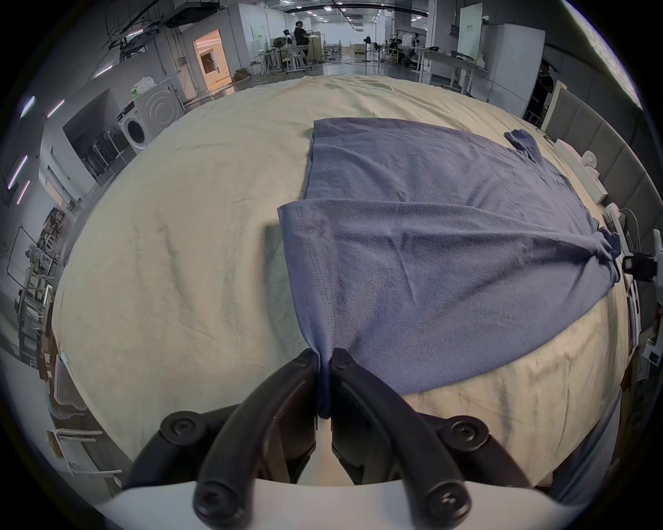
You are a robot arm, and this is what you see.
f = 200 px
How do the spot at (x=404, y=213) and the spot at (x=322, y=99) compare, which is closer to the camera? Reply in plain English. The spot at (x=404, y=213) sits closer.
Depth estimate for the spot at (x=410, y=371), please. I need it in m. Reply in plain English. 0.110 m, roughly.
Could you tell me how far apart the spot at (x=410, y=371) and the spot at (x=383, y=110) really are, in m? Reply in plain English. Straight line: 0.421 m.
What is the direct line distance between the spot at (x=322, y=99) and the spot at (x=227, y=358), in m? Reply in plain English. About 0.517 m apart.
Camera distance of the spot at (x=409, y=121), in m? Reply in plain English. 0.253 m, roughly.
What depth does the camera see the spot at (x=290, y=162) at, in m? Reply in plain English. Maybe 0.218 m.
Under 0.08 m from the camera, the spot at (x=227, y=358)? Yes or no? No.
